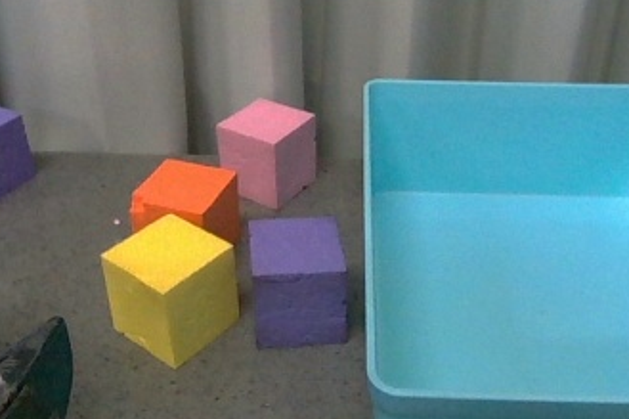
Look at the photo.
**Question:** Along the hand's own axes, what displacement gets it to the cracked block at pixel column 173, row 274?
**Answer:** Left by 8.8 centimetres, down by 21.1 centimetres, forward by 28.4 centimetres

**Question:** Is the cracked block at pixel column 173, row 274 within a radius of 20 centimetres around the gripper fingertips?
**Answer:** Nope

